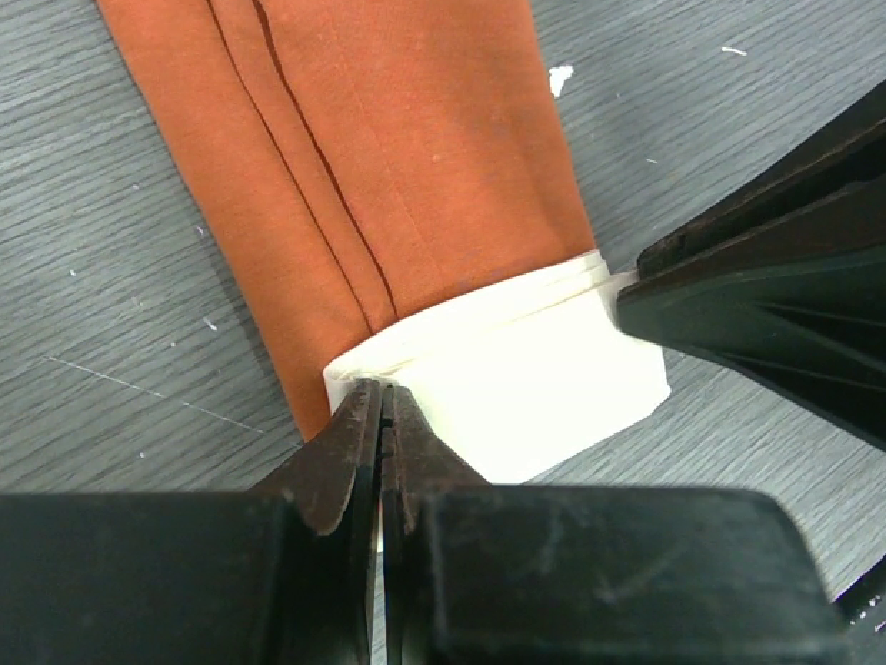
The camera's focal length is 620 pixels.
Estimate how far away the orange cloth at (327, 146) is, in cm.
15.5
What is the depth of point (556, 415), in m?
0.152
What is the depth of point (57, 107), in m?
0.134
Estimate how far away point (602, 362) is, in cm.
15.2
